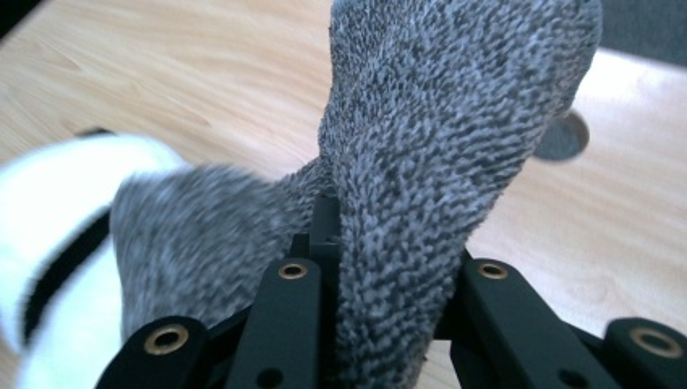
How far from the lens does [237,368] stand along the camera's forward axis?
1.94 inches

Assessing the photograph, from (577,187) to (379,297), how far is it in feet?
0.722

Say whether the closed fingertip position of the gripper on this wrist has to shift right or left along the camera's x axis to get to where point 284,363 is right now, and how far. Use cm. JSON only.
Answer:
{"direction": "left", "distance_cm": 1.7}

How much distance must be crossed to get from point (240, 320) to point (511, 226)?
0.205 metres

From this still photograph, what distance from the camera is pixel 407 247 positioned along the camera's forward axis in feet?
0.230

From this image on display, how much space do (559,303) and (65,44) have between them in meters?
0.511

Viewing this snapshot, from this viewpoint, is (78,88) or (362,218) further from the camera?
(78,88)

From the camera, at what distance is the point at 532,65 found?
0.232 ft

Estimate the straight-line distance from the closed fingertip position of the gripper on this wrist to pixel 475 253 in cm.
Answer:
14.0

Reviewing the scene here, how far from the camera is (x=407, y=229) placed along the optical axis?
7.1 centimetres

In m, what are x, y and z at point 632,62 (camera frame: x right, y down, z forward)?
(0.215, -0.098, 0.259)

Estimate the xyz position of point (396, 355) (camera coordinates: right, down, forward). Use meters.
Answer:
(0.011, 0.032, 0.069)

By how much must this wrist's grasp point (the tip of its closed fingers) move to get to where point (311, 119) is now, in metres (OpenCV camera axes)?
(-0.034, -0.067, 0.174)

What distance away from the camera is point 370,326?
2.77 inches

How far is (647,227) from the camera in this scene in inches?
8.46

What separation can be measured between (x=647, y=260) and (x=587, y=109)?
0.109m

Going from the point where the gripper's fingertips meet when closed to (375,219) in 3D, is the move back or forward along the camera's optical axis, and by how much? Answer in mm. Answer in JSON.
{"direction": "back", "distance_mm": 39}

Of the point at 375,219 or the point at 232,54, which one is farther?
the point at 232,54

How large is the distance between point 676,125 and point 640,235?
0.086m

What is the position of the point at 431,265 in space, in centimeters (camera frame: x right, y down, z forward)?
(1.8, 1.4, 7.0)

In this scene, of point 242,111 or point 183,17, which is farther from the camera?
point 183,17

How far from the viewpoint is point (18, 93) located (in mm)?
357

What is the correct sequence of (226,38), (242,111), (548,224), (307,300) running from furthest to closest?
1. (226,38)
2. (242,111)
3. (548,224)
4. (307,300)

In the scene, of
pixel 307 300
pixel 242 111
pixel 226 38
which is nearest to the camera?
pixel 307 300

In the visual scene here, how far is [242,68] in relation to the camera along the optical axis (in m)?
0.320

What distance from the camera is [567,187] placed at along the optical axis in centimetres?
23.2

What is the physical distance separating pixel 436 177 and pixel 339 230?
26 millimetres
